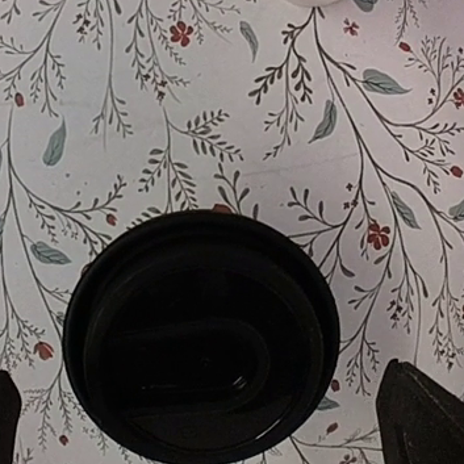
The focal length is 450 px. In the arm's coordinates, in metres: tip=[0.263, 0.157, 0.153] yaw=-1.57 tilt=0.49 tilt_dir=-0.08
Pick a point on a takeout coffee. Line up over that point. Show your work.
Takeout coffee: at (201, 330)
Where the gripper would land: (191, 356)
Error right in the image ~ 0.003 m
Error up in the image ~ 0.008 m
Image right, in the arm's axes = (cos(yaw), sin(yaw)) = (cos(-1.57), sin(-1.57)) = (0.001, -1.000)
Image up, in the arm's axes = (-sin(yaw), cos(yaw)) = (1.000, 0.001)
Move = error right * image right + error up * image up = 0.003 * (0.001, -1.000) + 0.008 * (1.000, 0.001) = (0.008, -0.003) m
Goal = tip + move = (0.263, 0.157) + (0.008, -0.003) = (0.271, 0.154) m
Distance to move = sqrt(0.008**2 + (-0.003)**2) = 0.009 m
Lined up to begin with (within 0.02 m)? 0.009 < 0.02, so yes
